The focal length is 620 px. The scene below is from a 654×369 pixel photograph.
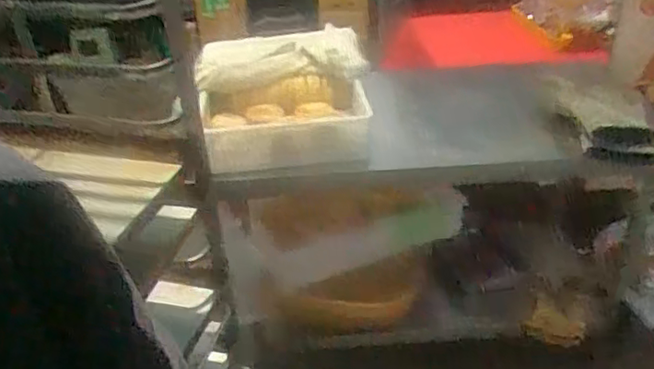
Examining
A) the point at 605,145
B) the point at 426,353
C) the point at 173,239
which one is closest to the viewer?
the point at 173,239

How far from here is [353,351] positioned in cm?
187.9

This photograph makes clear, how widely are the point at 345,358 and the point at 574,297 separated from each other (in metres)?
0.751

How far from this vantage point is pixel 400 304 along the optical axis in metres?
1.760

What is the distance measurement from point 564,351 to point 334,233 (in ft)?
2.659

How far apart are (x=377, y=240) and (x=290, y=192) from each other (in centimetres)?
30.5

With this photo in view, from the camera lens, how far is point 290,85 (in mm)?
1707

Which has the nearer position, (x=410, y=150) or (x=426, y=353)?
(x=410, y=150)

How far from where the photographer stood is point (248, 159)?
1544 mm

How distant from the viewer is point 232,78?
1.701 m

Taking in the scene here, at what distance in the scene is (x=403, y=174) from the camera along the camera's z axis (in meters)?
1.543

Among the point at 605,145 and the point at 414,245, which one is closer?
the point at 605,145

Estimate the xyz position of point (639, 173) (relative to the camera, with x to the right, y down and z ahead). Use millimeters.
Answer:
(763, -26, 1518)

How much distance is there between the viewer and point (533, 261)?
203.3cm

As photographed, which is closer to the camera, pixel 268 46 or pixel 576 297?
pixel 268 46

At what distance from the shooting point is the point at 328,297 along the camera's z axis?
178.0cm

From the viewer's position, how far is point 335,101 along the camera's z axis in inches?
66.33

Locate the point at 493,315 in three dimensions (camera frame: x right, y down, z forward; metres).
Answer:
(0.523, 0.413, 1.958)

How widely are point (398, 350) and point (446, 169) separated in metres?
0.664

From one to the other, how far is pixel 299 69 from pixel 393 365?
3.014 ft

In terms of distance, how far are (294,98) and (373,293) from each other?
588 mm

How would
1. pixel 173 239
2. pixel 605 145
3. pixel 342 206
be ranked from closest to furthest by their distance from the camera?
pixel 173 239 < pixel 605 145 < pixel 342 206

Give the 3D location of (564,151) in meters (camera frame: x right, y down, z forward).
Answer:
(0.581, -0.080, 1.523)
